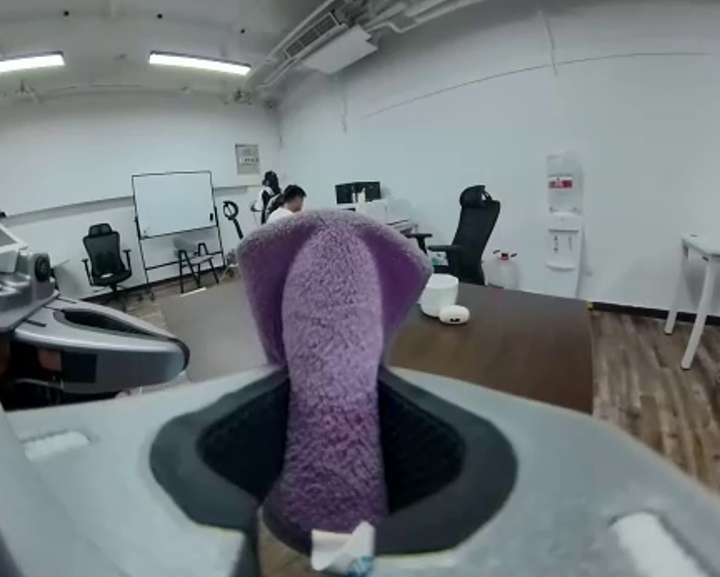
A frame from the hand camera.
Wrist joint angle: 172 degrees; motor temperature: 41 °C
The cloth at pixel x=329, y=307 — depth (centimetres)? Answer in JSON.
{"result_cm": 10}
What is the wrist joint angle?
172 degrees
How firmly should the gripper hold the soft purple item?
Gently, just enough to stop it slipping.
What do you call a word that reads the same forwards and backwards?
A palindrome
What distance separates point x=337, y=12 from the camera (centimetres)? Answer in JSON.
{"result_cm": 183}
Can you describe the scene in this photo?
A robot's gripper holds a fuzzy purple piece of fabric above a dark brown table in a white-walled office. Small white items sit on the table, and office chairs, a whiteboard and someone with dark hair are visible further back. Part of another grey mechanical device shows at the left edge.
